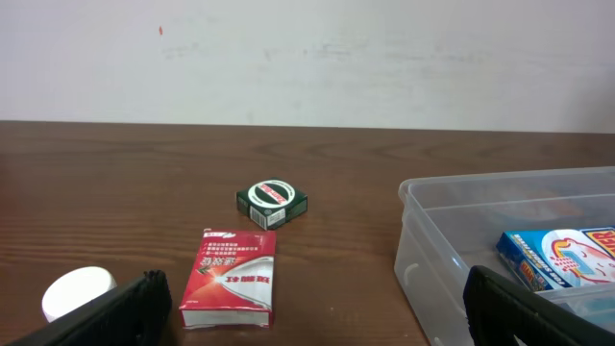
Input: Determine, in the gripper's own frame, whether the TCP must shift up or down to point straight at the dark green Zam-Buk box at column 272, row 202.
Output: It's down in the gripper's frame.
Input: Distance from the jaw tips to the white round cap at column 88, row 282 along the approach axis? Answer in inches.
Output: About 2.0 inches.
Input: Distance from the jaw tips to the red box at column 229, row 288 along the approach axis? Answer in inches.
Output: About 4.6 inches.
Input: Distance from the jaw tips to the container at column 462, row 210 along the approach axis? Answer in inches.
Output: About 7.6 inches.
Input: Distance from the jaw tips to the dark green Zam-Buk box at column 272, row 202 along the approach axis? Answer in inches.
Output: About 9.5 inches.
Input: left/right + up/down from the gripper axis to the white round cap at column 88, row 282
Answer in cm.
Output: You'd move 11.8 centimetres left and 5.2 centimetres down.
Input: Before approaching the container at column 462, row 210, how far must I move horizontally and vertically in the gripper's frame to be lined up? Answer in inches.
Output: Move 6.0 inches right and 3.8 inches down.
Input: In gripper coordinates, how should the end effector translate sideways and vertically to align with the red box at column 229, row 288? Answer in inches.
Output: It's 2.6 inches left and 4.9 inches down in the gripper's frame.
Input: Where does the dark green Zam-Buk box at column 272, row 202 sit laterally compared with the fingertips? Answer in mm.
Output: I'd say 44 millimetres left.
